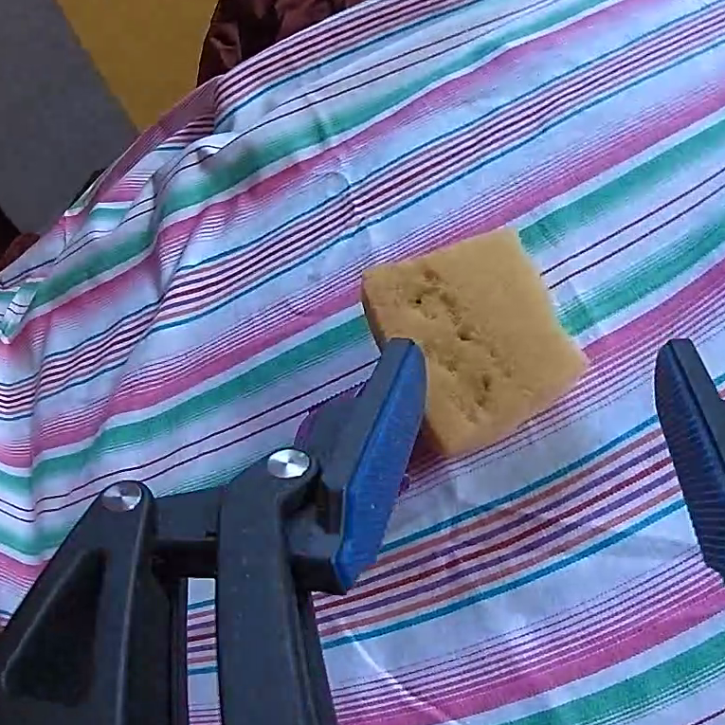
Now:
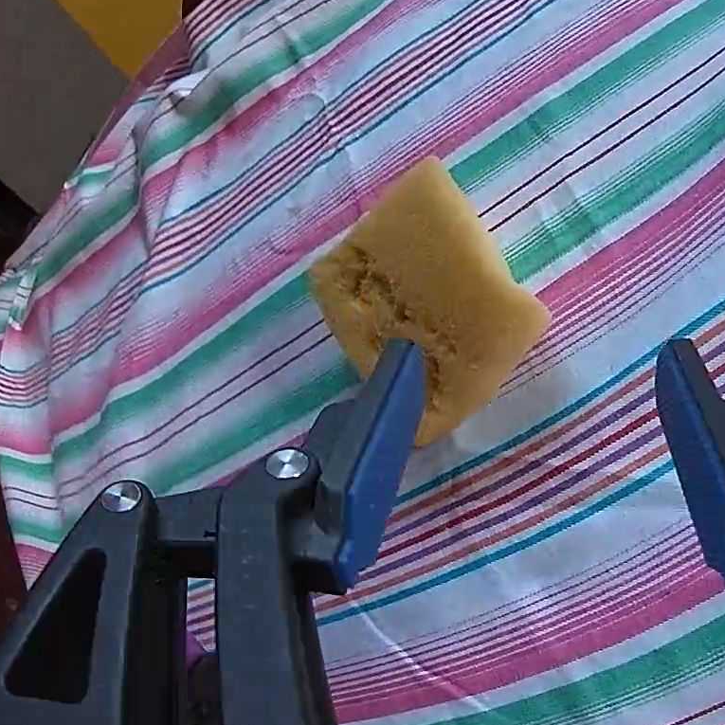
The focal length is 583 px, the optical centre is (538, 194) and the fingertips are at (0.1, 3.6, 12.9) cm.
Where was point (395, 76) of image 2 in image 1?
[418, 168]
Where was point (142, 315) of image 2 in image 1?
[149, 352]
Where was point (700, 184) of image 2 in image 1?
[684, 292]
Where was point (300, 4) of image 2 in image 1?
[331, 86]
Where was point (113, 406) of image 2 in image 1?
[108, 433]
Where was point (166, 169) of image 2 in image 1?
[185, 219]
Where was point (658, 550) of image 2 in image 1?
[633, 592]
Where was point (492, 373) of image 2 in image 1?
[492, 434]
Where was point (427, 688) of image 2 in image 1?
[413, 712]
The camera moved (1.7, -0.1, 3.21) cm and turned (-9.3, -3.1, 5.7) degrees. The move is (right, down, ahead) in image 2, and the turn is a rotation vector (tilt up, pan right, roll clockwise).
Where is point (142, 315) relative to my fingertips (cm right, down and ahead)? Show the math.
Match in image 1: (149, 352)
Lens distortion: too large to triangulate
Depth by eye ≈ 24.5 cm
Right of the camera ≈ -20.4 cm
Down from the camera ≈ 6.2 cm
From the fingertips = (right, down, depth) - fingertips = (-20.4, 6.2, 24.5) - (0.1, 3.6, 12.9) = (-20.5, 2.6, 11.6) cm
Would closing now pinch that exact spot? no
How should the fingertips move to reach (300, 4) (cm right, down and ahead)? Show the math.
Match in image 1: (331, 86)
Lens distortion: too large to triangulate
Depth by eye ≈ 29.6 cm
Right of the camera ≈ -13.4 cm
Down from the camera ≈ -10.7 cm
From the fingertips = (right, down, depth) - fingertips = (-13.4, -10.7, 29.6) - (0.1, 3.6, 12.9) = (-13.5, -14.3, 16.7) cm
Would closing now pinch that exact spot? no
